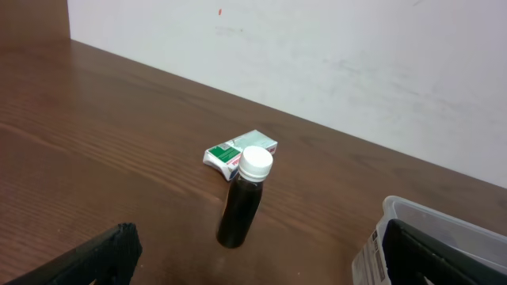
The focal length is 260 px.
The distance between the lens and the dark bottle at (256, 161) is 9.1 inches.
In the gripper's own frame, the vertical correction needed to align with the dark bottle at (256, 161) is 1.7 inches down.
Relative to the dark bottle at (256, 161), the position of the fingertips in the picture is lower.
